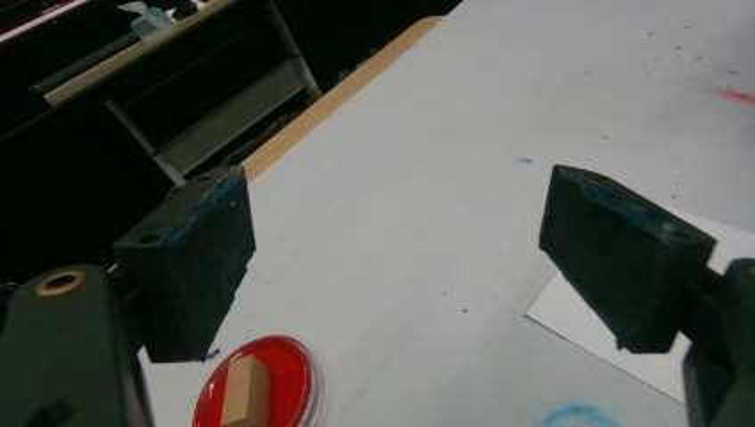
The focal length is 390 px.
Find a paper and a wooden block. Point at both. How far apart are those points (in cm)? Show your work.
Paper: at (560, 310), depth: about 21.1 cm
Wooden block: at (248, 385), depth: about 20.3 cm
Offset in the image plane: about 17.3 cm
Depth offset = 21.1 - 20.3 = 0.8 cm
Straight-line distance = sqrt(offset in the image plane^2 + depth offset^2) = sqrt(17.3^2 + 0.8^2) = 17.3 cm
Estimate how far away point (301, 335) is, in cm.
26.2
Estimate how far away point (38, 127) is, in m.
0.875
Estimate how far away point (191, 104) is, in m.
1.545
